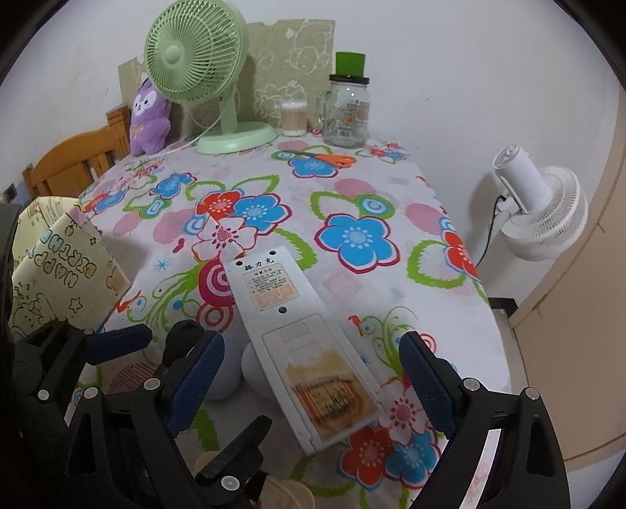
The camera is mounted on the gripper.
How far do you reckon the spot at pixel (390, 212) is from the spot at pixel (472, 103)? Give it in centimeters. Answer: 47.2
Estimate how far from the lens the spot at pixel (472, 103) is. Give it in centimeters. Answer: 38.3
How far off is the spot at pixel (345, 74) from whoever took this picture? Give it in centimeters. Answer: 30.9
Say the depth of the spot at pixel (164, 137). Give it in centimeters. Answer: 44.1
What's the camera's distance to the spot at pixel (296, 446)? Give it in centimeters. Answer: 10.8
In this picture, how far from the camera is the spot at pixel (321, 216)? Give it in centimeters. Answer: 25.0
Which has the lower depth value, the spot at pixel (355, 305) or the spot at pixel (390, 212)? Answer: spot at pixel (355, 305)
